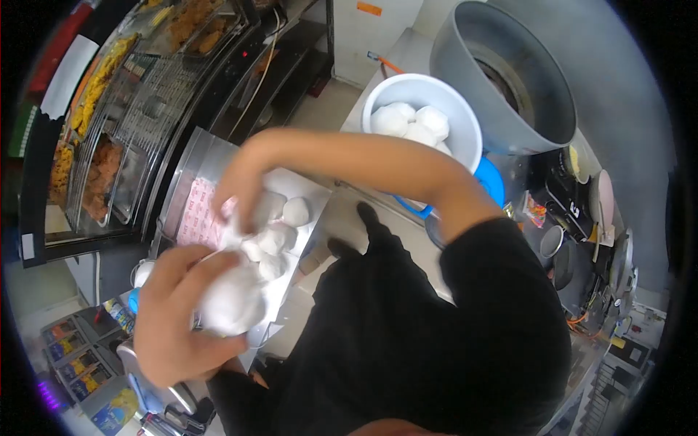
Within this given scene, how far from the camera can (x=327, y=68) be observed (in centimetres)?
138.7

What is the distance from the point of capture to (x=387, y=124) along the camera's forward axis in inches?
15.79

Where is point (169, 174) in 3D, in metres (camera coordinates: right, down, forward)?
(-0.576, -0.159, 0.572)

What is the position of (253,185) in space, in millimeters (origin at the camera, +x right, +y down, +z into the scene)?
(-104, -43, 245)

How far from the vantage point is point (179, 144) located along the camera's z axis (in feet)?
1.86

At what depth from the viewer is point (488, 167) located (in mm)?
613

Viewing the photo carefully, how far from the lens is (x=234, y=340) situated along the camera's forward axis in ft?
0.55

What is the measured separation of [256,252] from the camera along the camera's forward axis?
2.092 ft

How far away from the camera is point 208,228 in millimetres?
674

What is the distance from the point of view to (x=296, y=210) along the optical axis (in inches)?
25.52

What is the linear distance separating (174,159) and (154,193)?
134 mm

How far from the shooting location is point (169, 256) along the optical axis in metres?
0.15

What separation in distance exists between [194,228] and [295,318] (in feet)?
2.31

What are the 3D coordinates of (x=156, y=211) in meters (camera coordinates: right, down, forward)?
(-0.639, -0.037, 0.573)
